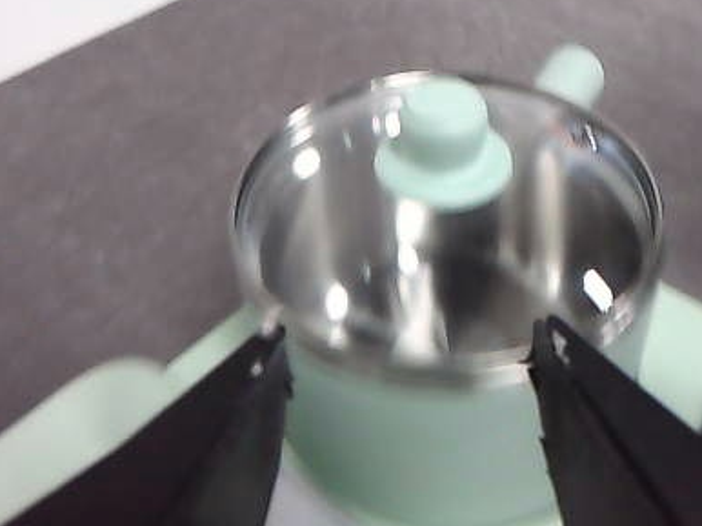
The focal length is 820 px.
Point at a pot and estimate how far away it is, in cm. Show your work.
Location: (442, 273)
Edges: (402, 73), (529, 516)
Size in the image = sqrt((529 - 402)^2 + (516 - 73)^2) = 461 px
True size: about 18.1 cm
Distance from the camera = focal length * true size / size in the image = 820 * 18.1 / 461 = 32.2 cm
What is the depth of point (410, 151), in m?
0.289
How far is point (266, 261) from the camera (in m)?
0.308
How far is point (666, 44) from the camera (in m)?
0.664
